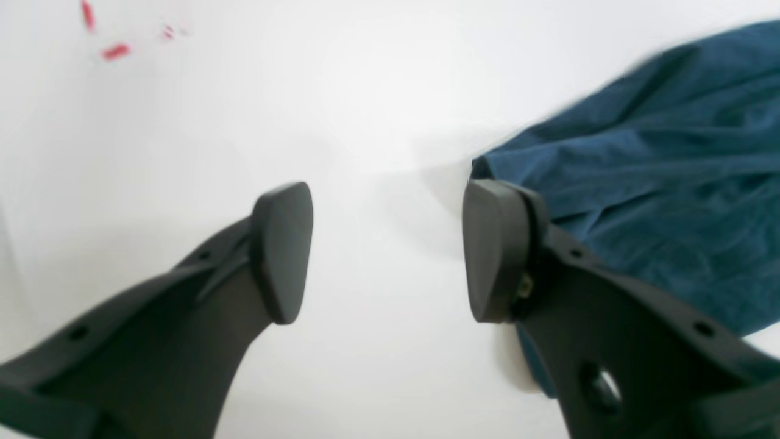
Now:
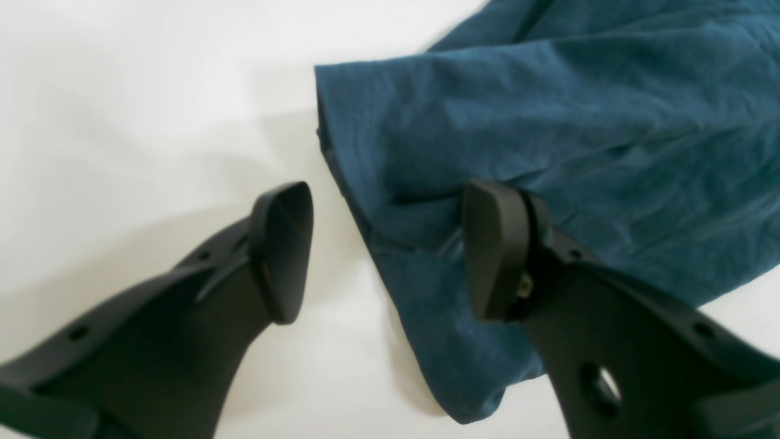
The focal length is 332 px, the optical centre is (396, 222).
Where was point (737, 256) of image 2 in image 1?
out of view
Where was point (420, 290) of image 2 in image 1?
hidden
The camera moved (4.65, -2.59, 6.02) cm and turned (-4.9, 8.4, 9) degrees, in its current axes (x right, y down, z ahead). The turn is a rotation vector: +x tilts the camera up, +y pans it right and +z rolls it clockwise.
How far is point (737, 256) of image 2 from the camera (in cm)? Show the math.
Same point in image 1: out of view, so can't triangulate
Depth by eye ~ 13.6 cm
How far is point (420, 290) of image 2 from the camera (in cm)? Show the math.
Same point in image 1: hidden, so can't triangulate
Depth by eye ~ 12.9 cm
